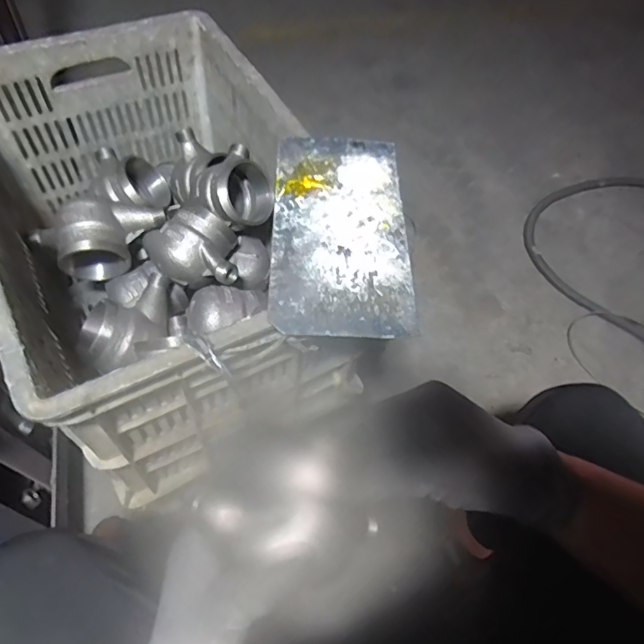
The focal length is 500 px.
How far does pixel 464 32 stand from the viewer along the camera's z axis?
1523 mm

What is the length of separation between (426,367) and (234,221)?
1.679 feet

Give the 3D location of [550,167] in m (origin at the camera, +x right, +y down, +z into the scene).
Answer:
(0.555, -0.375, 1.223)

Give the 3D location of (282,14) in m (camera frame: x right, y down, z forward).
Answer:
(-0.127, -0.980, 1.605)

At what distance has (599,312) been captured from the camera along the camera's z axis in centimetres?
104.7

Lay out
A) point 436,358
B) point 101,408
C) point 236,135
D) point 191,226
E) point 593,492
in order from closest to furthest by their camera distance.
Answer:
point 593,492 < point 101,408 < point 191,226 < point 236,135 < point 436,358

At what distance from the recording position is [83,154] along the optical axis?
686 millimetres

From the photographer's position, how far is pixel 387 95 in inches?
53.82

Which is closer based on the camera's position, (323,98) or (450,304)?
(450,304)

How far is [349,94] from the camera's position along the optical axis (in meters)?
1.38

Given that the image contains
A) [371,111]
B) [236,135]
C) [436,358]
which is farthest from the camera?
[371,111]

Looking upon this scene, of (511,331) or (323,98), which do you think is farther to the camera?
(323,98)

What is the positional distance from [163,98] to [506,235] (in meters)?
0.81

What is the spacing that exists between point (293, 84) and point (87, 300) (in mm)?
982

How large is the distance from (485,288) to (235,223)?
2.190ft

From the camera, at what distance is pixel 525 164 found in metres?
1.26

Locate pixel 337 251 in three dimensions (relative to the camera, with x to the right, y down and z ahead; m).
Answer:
(0.013, -0.060, 0.432)

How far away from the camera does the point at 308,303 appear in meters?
0.40

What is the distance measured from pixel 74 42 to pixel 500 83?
1.30 m

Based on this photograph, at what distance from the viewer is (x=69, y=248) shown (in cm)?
56.3

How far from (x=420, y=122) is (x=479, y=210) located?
0.32 m

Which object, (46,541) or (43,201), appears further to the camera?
(43,201)

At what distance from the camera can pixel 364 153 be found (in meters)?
0.51
